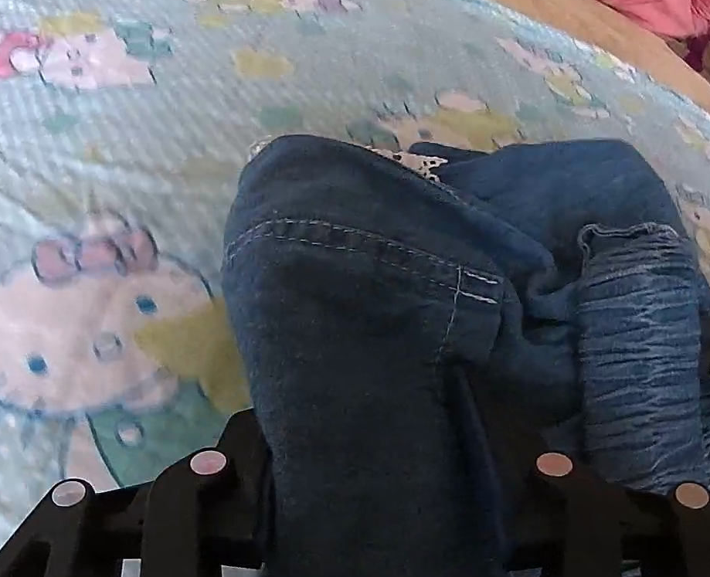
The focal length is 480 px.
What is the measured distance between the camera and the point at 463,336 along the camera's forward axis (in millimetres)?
114

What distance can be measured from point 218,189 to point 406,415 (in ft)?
0.413

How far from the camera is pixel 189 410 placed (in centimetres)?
13.3

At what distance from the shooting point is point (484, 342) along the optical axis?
0.378 feet

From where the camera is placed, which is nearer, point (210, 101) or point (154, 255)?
point (154, 255)

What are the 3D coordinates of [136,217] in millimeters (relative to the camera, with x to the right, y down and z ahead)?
(-82, -25, 163)

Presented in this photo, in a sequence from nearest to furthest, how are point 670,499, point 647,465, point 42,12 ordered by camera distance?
point 670,499, point 647,465, point 42,12

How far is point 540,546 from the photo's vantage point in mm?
63

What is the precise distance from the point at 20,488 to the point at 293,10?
0.309m

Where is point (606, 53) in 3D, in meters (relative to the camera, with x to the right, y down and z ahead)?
(0.281, -0.260, 0.429)

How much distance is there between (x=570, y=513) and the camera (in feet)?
0.208

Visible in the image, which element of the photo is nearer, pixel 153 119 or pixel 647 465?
pixel 647 465

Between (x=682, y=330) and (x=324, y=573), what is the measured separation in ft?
0.360

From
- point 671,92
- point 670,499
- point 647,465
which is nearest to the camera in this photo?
point 670,499

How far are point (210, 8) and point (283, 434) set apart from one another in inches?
10.92

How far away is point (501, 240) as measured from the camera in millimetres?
132

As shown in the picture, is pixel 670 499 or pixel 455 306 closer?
pixel 670 499

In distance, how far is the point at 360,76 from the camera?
0.255 meters

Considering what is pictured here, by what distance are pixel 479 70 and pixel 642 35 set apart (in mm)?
612

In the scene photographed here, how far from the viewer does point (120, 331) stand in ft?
0.453

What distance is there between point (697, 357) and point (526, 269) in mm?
58

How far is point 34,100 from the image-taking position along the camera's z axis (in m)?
0.176

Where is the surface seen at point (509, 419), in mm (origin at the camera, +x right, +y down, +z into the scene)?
(32, 28, 93)
